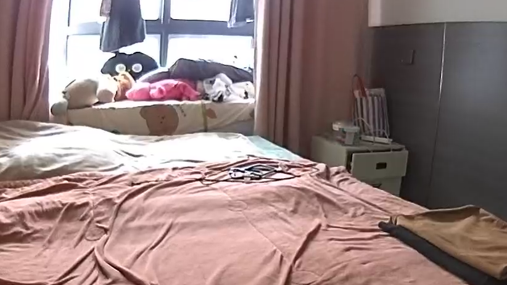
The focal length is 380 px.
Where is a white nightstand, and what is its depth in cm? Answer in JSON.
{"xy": [376, 163], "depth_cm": 195.2}
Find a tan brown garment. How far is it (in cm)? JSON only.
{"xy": [503, 250], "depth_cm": 68.7}
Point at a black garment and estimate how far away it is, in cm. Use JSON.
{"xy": [123, 29], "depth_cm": 188.5}
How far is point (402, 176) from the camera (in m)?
2.06
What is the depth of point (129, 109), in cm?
176.5
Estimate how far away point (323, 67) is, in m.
2.01
